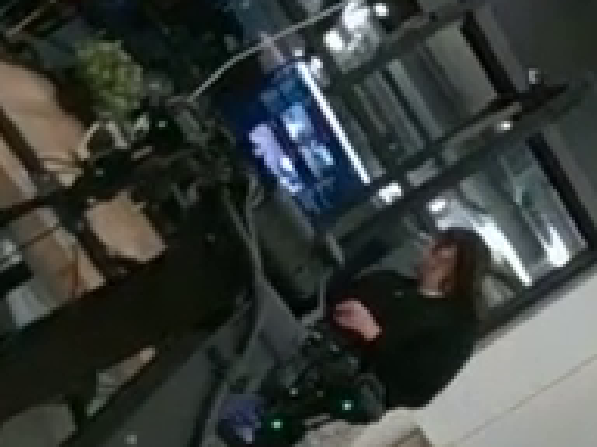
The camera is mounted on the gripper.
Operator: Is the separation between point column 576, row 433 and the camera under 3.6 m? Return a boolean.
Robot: false
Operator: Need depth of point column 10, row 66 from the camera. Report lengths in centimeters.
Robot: 266.9 cm
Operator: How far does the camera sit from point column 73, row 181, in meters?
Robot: 2.299 m
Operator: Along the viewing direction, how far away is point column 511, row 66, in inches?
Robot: 206.6 in
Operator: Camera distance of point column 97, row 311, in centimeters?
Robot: 63.2 cm
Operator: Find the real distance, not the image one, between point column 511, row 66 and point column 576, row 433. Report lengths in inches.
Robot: 77.5 in
